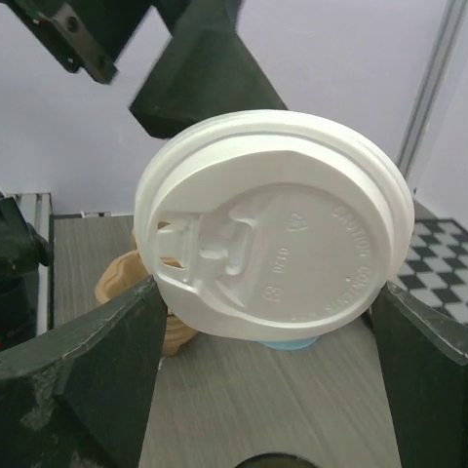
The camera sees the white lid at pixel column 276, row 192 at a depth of 12.1 centimeters.
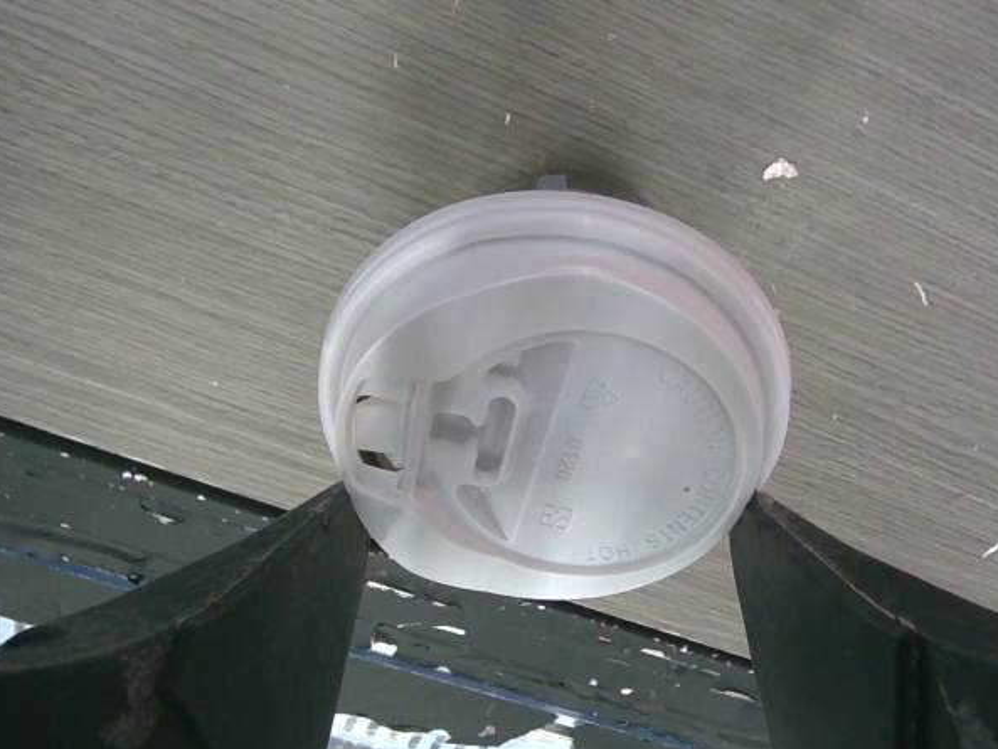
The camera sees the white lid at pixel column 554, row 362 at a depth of 12.1 centimeters.
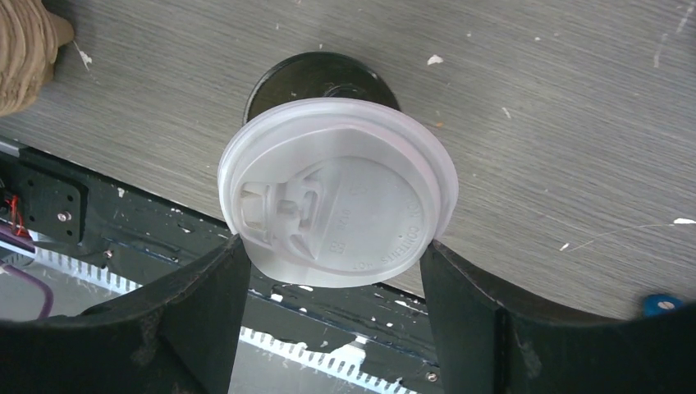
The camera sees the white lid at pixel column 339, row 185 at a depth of 12.4 centimeters.
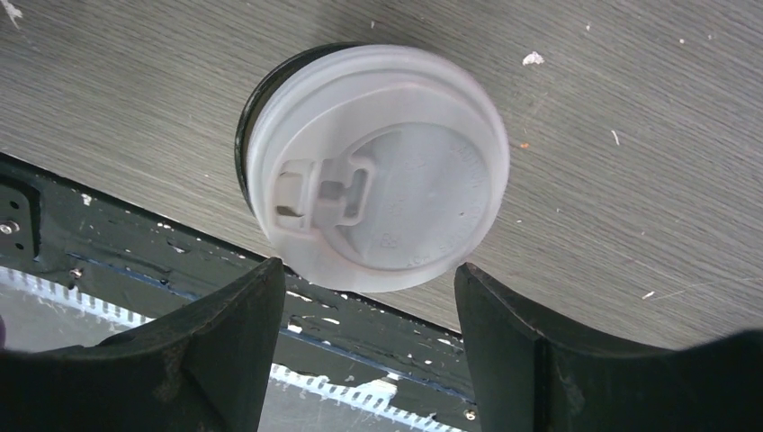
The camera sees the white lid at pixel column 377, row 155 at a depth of 11.6 centimeters.
